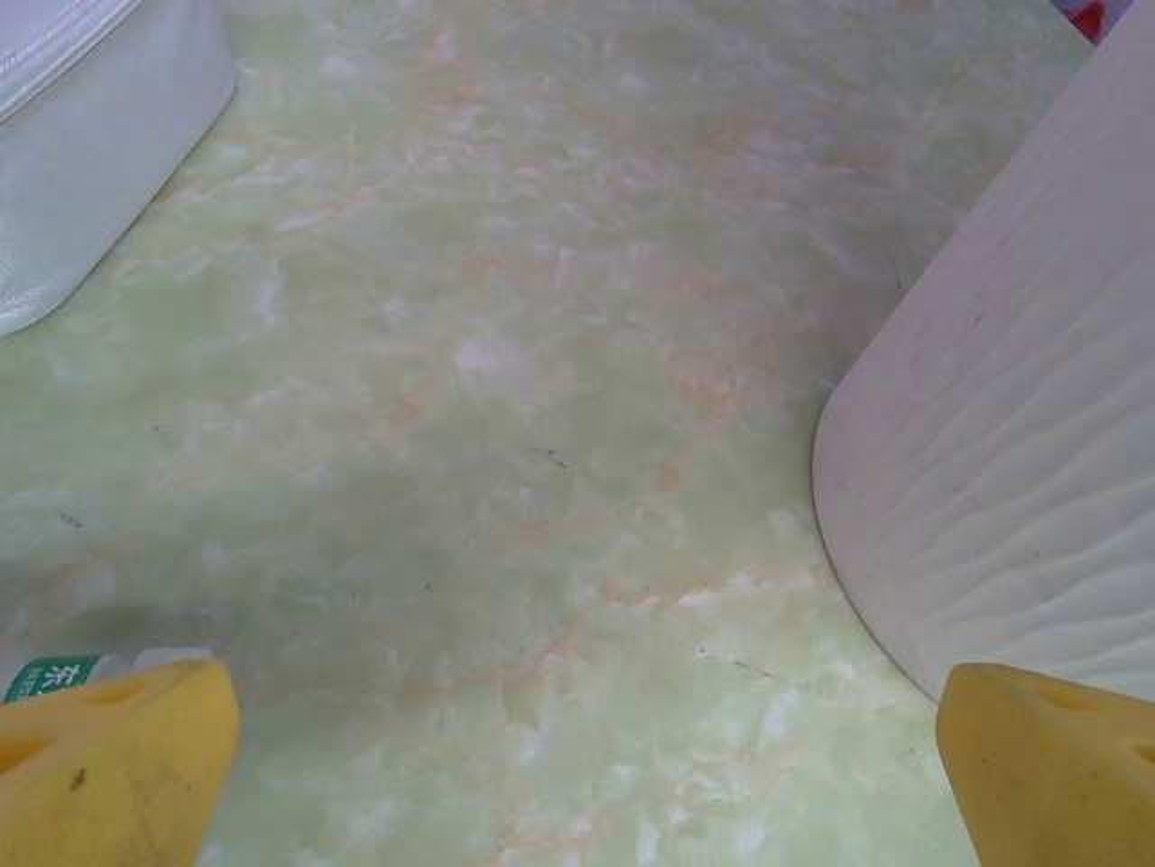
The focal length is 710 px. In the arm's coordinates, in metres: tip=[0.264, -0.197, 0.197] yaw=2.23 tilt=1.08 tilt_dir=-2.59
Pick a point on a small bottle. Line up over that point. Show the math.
Small bottle: at (42, 676)
Where the gripper would land: (480, 787)
Offset right in the picture ≈ -0.129 m
Offset up in the picture ≈ 0.019 m
Picture right, in the arm's axes = (cos(yaw), sin(yaw)) = (cos(2.23), sin(2.23)) = (-0.612, 0.790)
Picture up, in the arm's axes = (-sin(yaw), cos(yaw)) = (-0.790, -0.612)
Move = offset right × picture right + offset up × picture up = -0.129 × (-0.612, 0.790) + 0.019 × (-0.790, -0.612) = (0.064, -0.114) m
Goal = tip + move = (0.264, -0.197) + (0.064, -0.114) = (0.328, -0.311) m
Distance to move = √(0.064² + (-0.114)²) = 0.131 m
Already lined up (within 0.02 m)? 0.131 ≥ 0.02, so no
